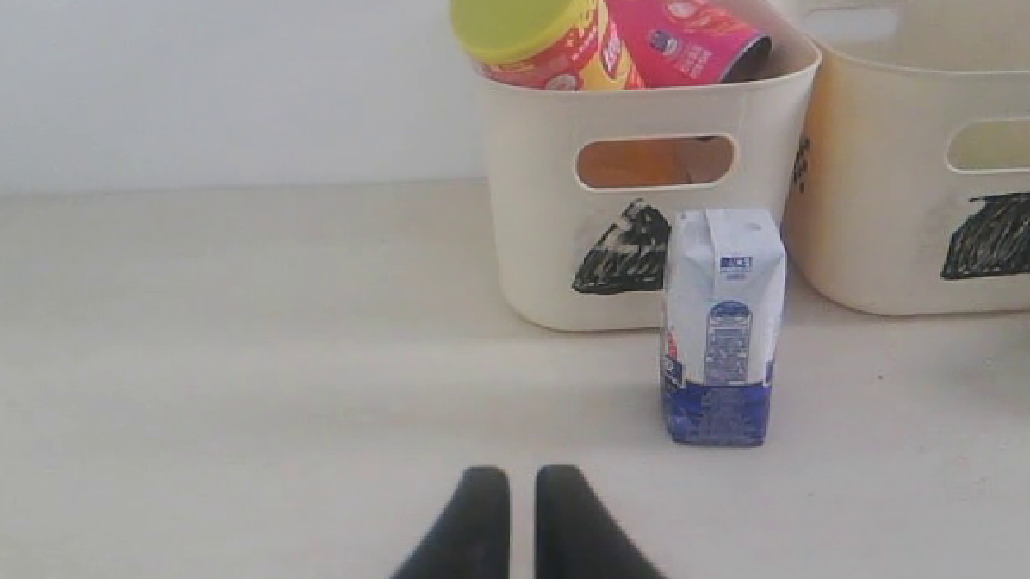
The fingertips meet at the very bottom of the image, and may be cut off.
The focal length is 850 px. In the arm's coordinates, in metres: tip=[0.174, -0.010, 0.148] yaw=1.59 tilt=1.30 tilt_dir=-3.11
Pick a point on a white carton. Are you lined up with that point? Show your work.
White carton: pixel (722, 324)
Where the gripper would land if it went straight down: below the image
Offset right in the image ≈ 0.079 m
Offset up in the image ≈ 0.215 m
Image right, in the arm's axes = (cos(yaw), sin(yaw)) = (cos(1.59), sin(1.59)) = (-0.019, 1.000)
Image up, in the arm's axes = (-sin(yaw), cos(yaw)) = (-1.000, -0.019)
Move = offset right × image right + offset up × image up = 0.079 × (-0.019, 1.000) + 0.215 × (-1.000, -0.019) = (-0.217, 0.075) m
New position = tip + move = (0.174, -0.010) + (-0.217, 0.075) = (-0.043, 0.065) m
Distance to move = √((-0.217)² + 0.075²) = 0.230 m
Lined up (within 0.02 m)? 0.230 ≥ 0.02, so no
